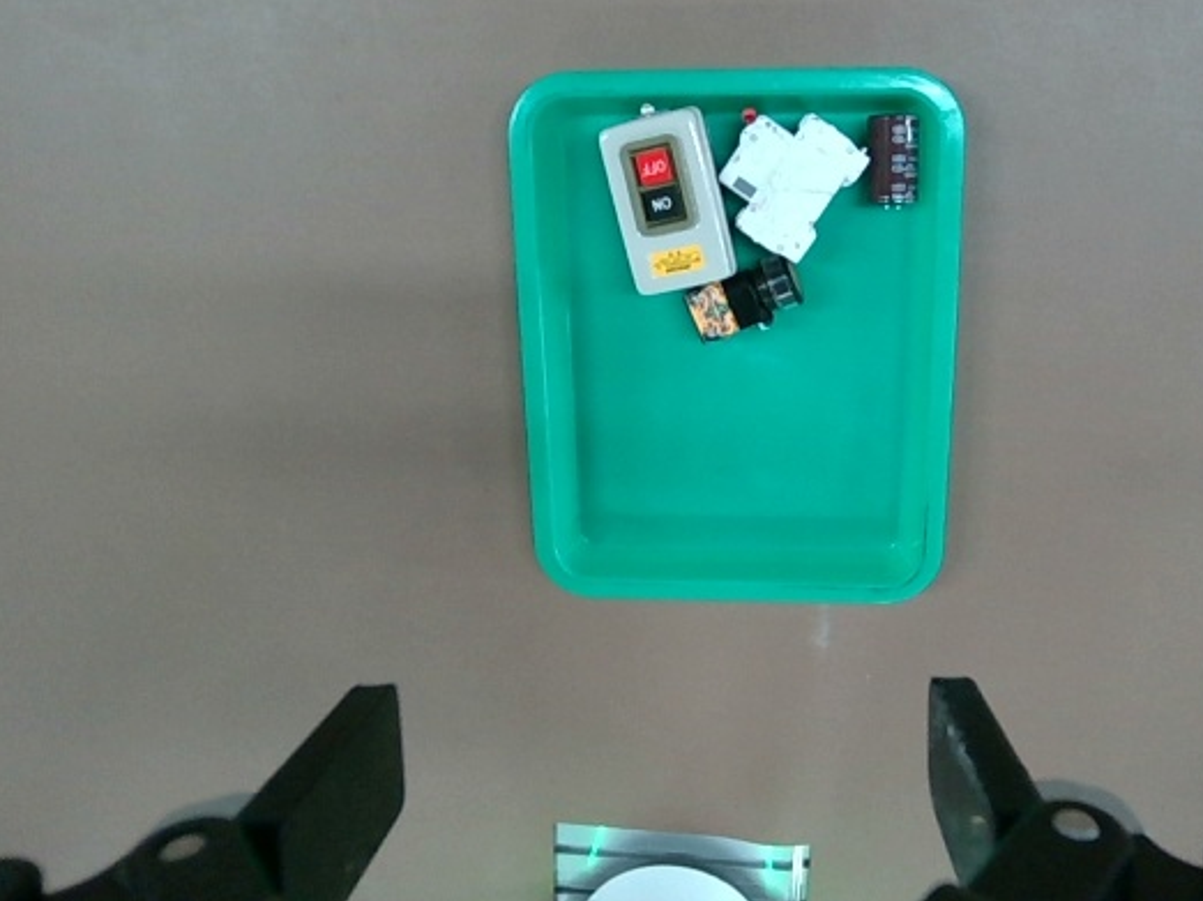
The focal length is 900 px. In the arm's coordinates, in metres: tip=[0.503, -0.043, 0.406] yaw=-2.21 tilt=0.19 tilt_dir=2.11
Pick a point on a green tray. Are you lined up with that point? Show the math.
Green tray: at (761, 464)
Spot straight below the gripper: (755, 295)
Offset right in the picture ~ 0.002 m
Offset up in the picture ~ -0.118 m
Picture right, in the arm's axes = (cos(yaw), sin(yaw)) = (cos(-2.21), sin(-2.21)) = (-0.597, -0.803)
Picture up, in the arm's axes = (-sin(yaw), cos(yaw)) = (0.803, -0.597)
Move = offset right * picture right + offset up * picture up = 0.002 * (-0.597, -0.803) + (-0.118) * (0.803, -0.597) = (-0.096, 0.069) m
Goal = tip + move = (0.503, -0.043) + (-0.096, 0.069) = (0.407, 0.026) m
Length of the move = sqrt((-0.096)**2 + 0.069**2) = 0.118 m
Lined up (within 0.02 m)? 0.118 >= 0.02, so no
